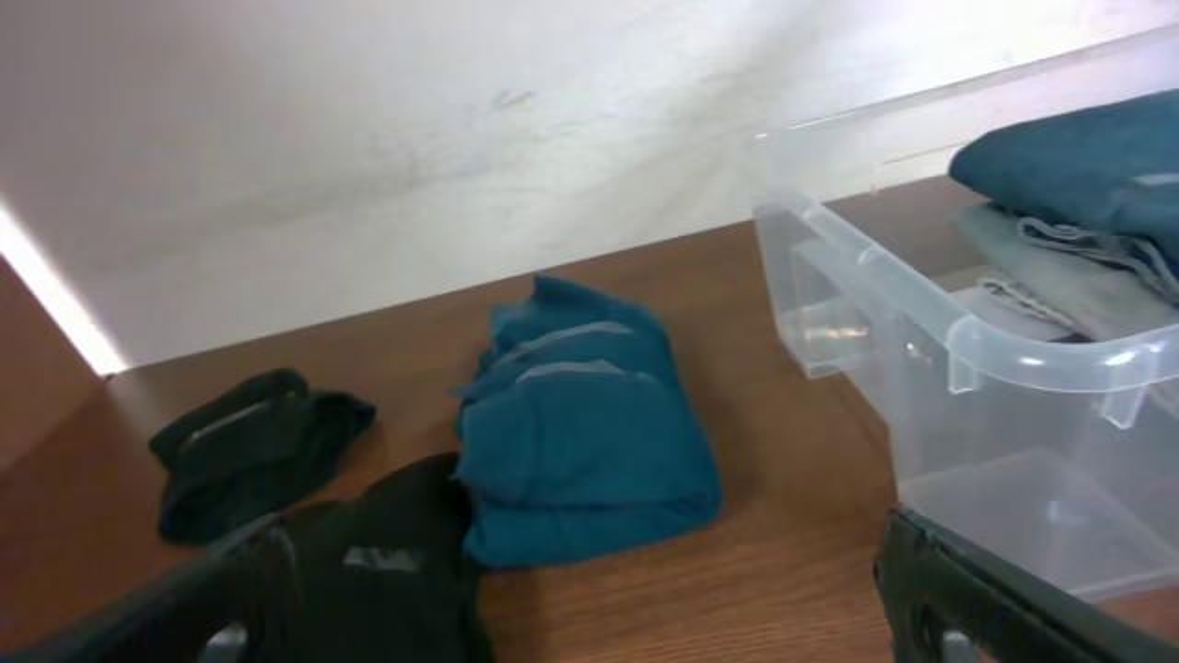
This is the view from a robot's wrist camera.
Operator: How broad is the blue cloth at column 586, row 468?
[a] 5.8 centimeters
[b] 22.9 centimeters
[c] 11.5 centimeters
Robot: [c] 11.5 centimeters
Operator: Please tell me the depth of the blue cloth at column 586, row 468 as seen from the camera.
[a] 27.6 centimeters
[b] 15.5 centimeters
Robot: [a] 27.6 centimeters
